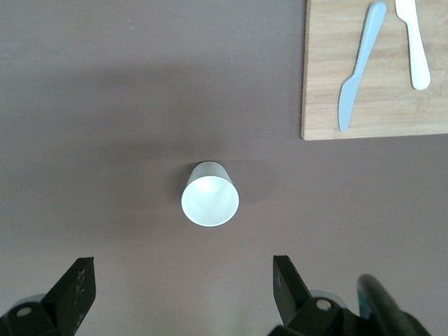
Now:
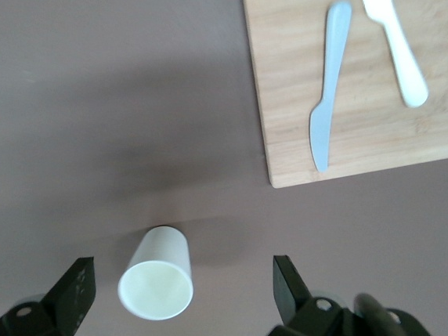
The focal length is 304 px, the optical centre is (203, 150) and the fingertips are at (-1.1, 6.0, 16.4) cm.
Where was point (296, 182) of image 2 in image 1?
[322, 138]
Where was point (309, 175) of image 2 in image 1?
[333, 133]
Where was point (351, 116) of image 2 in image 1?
[371, 90]
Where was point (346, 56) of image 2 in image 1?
[376, 43]
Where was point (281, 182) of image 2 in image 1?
[310, 136]
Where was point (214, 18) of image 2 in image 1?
[283, 1]
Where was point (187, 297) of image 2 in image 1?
[232, 209]
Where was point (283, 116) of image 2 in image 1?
[321, 83]
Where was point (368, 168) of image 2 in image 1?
[378, 133]
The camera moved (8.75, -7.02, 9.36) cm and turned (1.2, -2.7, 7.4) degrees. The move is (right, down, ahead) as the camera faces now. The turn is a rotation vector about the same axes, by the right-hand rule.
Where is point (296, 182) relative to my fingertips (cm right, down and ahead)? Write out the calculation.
In image 1: (322, 138)
Lens distortion: small
Without the rotation = (322, 138) rotated by (-1.2, 2.7, -7.4) degrees = (336, 128)
Disparity in y = 128 − 182 = -54 px
Pixels from centre = 128 − 150 = -22 px
Depth = (focal length × move down − pixels from centre × move ahead) / disparity = (304 × (-7.02) − (-22) × 9.36) / (-54) = (-2134.08 − (-205.92)) / (-54) = -1928.16 / (-54) = 35.7 cm
Right of the camera = (x − centre x) × depth / focal length = (296 − 203) × 35.7 / 304 = 10.9 cm
Down from the camera = (y − centre y) × depth / focal length = (182 − 150) × 35.7 / 304 = 3.8 cm
From the fingertips = (right, down, depth) − fingertips = (10.9, 3.8, 35.7) − (-1.1, 6.0, 16.4) = (12.0, -2.2, 19.3) cm
Between the fingers? no
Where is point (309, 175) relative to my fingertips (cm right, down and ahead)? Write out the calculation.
In image 1: (333, 133)
Lens distortion: small
Without the rotation = (333, 133) rotated by (-1.2, 2.7, -7.4) degrees = (347, 121)
Disparity in y = 121 − 175 = -54 px
Pixels from centre = 121 − 150 = -29 px
Depth = (focal length × move down − pixels from centre × move ahead) / disparity = (304 × (-7.02) − (-29) × 9.36) / (-54) = (-2134.08 − (-271.44)) / (-54) = -1862.64 / (-54) = 34.5 cm
Right of the camera = (x − centre x) × depth / focal length = (309 − 203) × 34.5 / 304 = 12.0 cm
Down from the camera = (y − centre y) × depth / focal length = (175 − 150) × 34.5 / 304 = 2.8 cm
From the fingertips = (right, down, depth) − fingertips = (12.0, 2.8, 34.5) − (-1.1, 6.0, 16.4) = (13.1, -3.2, 18.1) cm
Between the fingers? no
